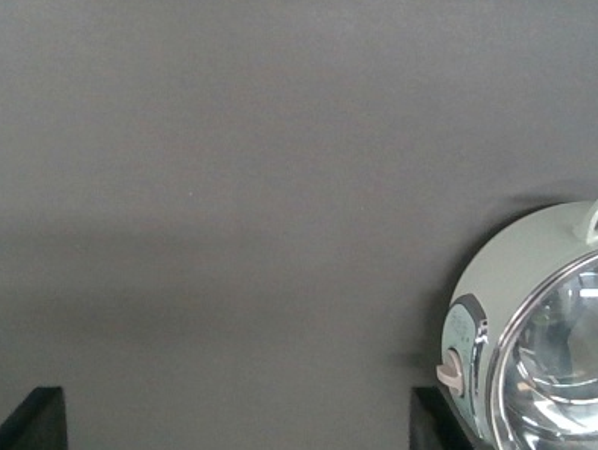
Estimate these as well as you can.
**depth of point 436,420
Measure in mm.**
approximately 131 millimetres

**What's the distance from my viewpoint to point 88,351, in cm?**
approximately 58.4 centimetres

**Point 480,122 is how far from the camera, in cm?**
approximately 53.6 centimetres

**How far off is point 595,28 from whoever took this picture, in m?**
approximately 0.518 metres

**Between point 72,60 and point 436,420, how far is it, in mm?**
approximately 488 millimetres

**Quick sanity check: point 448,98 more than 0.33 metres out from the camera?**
yes

